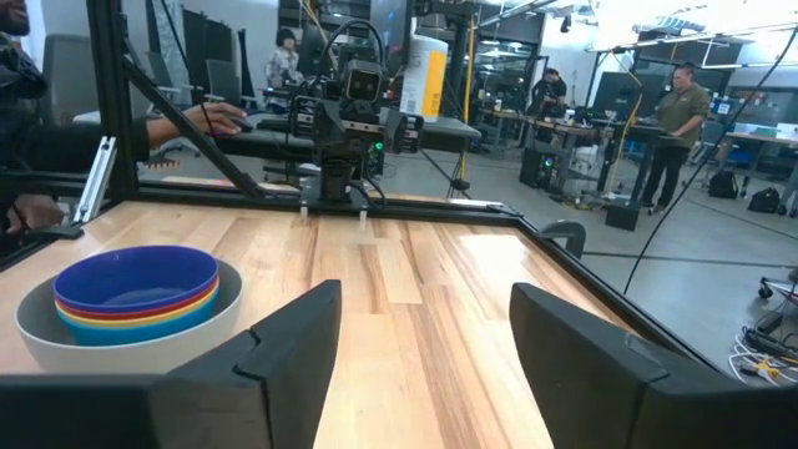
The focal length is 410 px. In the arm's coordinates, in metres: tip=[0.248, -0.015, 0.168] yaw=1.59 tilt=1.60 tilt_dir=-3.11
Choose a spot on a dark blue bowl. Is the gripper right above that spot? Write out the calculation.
Dark blue bowl: pixel (139, 277)
Where the gripper would land: below the picture
Gap right in the picture ≈ -0.229 m
Gap up in the picture ≈ 0.231 m
Picture right, in the arm's axes = (cos(yaw), sin(yaw)) = (cos(1.59), sin(1.59)) = (-0.019, 1.000)
Picture up, in the arm's axes = (-sin(yaw), cos(yaw)) = (-1.000, -0.019)
Move = gap right * picture right + gap up * picture up = -0.229 * (-0.019, 1.000) + 0.231 * (-1.000, -0.019) = (-0.227, -0.233) m
Goal = tip + move = (0.248, -0.015) + (-0.227, -0.233) = (0.021, -0.248) m
Distance to move = sqrt((-0.227)^2 + (-0.233)^2) = 0.325 m
Lined up (within 0.02 m)? 0.325 >= 0.02, so no
